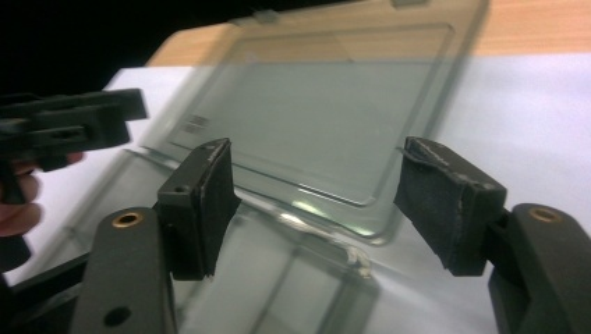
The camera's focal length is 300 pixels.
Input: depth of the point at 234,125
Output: approx. 24.3 centimeters
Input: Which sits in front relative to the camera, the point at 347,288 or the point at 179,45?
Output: the point at 347,288
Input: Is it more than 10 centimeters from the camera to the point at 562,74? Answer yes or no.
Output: yes
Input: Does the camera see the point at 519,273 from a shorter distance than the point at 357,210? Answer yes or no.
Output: yes
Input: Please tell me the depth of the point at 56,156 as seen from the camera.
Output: approx. 17.3 centimeters
